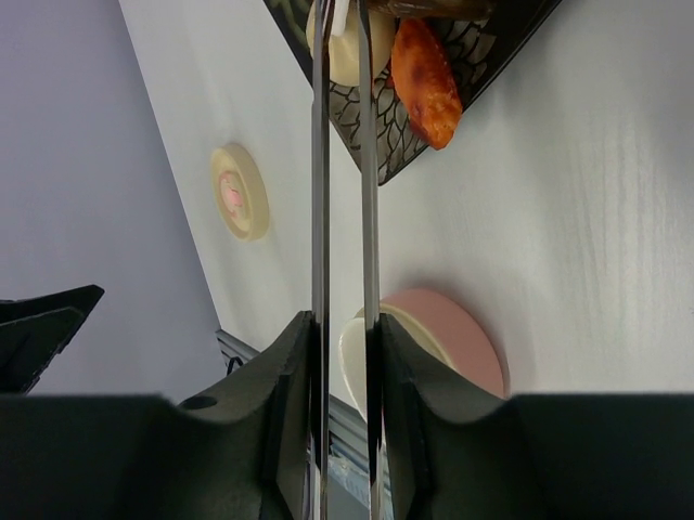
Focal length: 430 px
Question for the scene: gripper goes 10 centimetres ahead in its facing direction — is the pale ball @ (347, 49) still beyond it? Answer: Yes.
